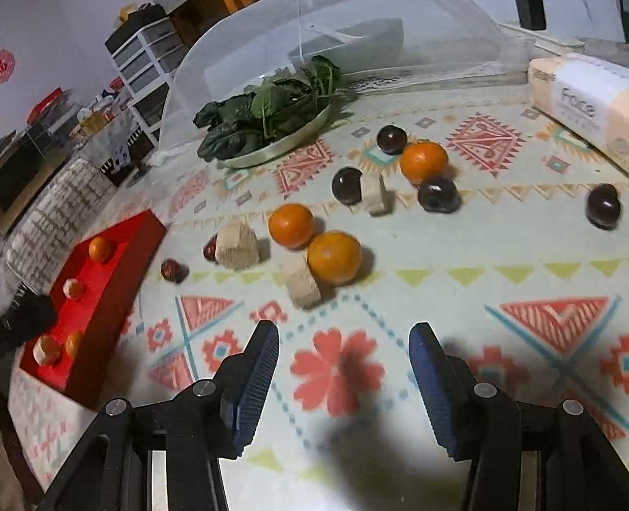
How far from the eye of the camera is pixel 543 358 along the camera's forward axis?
0.383 ft

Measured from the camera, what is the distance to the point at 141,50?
1147 millimetres

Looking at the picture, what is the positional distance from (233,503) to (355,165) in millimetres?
285

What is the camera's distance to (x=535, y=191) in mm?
179

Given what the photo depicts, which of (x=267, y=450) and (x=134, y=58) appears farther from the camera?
(x=134, y=58)

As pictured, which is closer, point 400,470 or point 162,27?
point 400,470

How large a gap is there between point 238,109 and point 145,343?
287 millimetres

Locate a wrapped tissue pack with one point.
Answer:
[601,113]

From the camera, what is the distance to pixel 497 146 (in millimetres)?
225

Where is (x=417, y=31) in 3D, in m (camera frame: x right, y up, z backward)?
(0.129, 0.297, -0.318)

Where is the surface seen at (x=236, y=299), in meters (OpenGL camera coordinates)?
(-0.060, -0.033, -0.232)

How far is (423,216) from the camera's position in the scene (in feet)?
0.69

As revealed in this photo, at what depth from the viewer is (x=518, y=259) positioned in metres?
0.16

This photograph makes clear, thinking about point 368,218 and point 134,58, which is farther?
point 134,58

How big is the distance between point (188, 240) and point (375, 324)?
233 millimetres

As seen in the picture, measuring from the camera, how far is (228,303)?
232mm

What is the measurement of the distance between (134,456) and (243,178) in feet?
1.10

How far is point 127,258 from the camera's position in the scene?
29.9 centimetres
